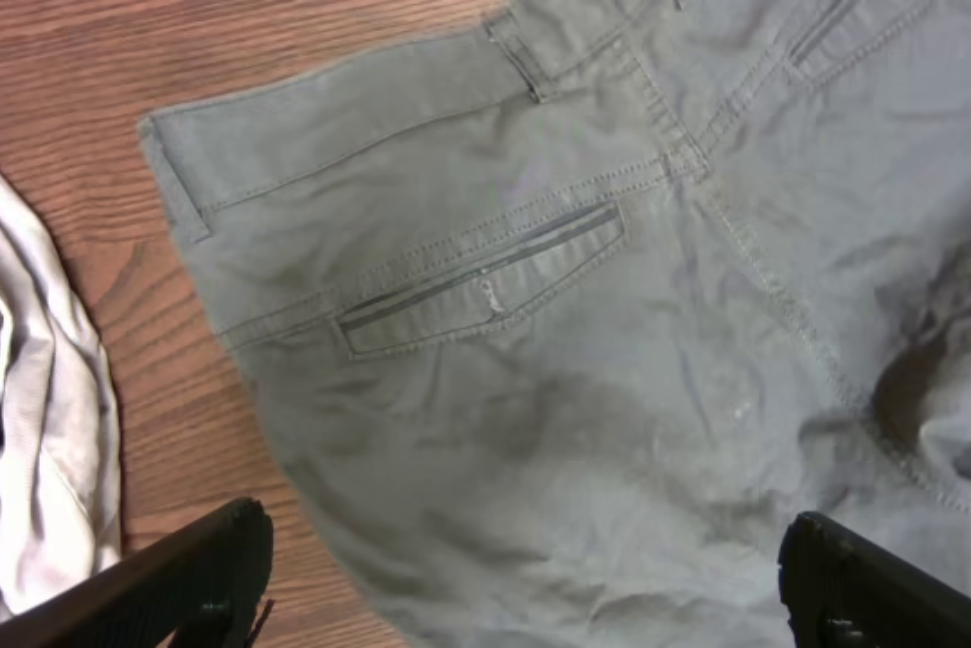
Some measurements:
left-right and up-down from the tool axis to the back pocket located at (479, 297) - left by 2 cm and down by 4 cm
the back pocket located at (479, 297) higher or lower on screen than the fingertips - higher
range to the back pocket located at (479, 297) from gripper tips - 19 cm
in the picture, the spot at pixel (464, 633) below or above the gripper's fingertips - below
